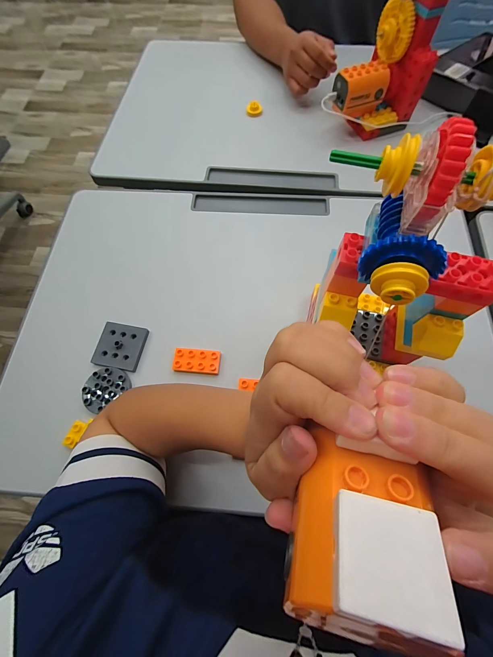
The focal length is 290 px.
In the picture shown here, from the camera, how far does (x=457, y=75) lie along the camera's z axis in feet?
1.816

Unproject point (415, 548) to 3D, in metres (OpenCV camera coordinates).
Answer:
(0.052, 0.068, 0.089)

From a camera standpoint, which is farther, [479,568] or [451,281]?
[451,281]

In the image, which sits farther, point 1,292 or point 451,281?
point 1,292

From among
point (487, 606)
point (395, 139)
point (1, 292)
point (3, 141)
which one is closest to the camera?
point (487, 606)

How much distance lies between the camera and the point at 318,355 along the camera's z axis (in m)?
0.118

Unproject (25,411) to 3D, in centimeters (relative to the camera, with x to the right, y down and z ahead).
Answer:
(-32.9, 12.4, 42.7)

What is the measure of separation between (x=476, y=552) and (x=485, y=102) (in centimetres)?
76.4

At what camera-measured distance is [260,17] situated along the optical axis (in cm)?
61.2

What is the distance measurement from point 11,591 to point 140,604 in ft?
0.247

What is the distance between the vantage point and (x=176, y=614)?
18.5cm

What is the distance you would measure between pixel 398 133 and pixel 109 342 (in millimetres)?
668

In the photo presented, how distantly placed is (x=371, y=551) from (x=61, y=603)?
191mm

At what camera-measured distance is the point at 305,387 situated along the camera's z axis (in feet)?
0.374

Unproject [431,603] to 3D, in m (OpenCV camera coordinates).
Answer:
(0.051, 0.076, 0.080)

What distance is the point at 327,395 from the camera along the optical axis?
0.113m

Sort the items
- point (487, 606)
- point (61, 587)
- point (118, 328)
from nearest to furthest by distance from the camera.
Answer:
1. point (61, 587)
2. point (487, 606)
3. point (118, 328)

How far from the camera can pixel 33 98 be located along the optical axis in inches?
61.30

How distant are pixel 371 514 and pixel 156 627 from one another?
0.173 meters

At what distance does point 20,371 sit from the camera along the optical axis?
41.3 centimetres

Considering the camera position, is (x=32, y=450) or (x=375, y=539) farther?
(x=32, y=450)

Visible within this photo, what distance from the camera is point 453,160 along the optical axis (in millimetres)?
146

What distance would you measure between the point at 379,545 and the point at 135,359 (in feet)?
1.207
